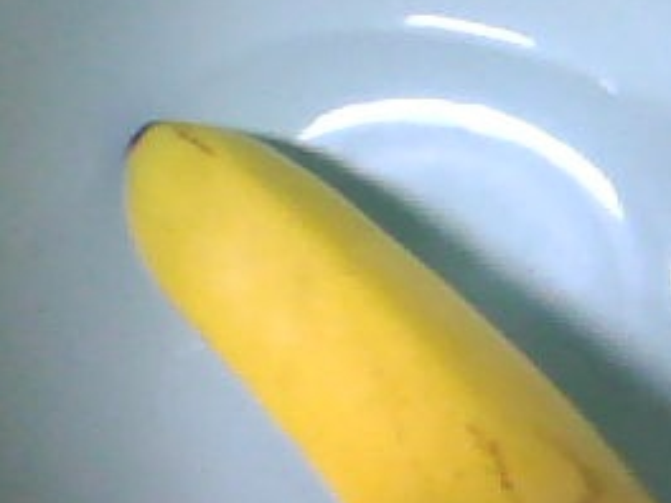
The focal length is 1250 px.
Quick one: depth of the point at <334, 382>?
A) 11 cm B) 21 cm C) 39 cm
B
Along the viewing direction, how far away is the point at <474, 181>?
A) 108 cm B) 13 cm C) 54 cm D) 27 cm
D
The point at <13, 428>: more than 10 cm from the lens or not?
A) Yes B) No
A
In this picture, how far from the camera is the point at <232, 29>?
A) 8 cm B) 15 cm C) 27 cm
C
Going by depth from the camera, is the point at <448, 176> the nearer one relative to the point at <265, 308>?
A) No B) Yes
A
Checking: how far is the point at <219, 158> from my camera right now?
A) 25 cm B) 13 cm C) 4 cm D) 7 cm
A
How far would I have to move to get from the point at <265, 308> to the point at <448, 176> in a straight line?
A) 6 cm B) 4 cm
A
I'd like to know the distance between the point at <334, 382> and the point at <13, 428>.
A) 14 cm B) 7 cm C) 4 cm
B
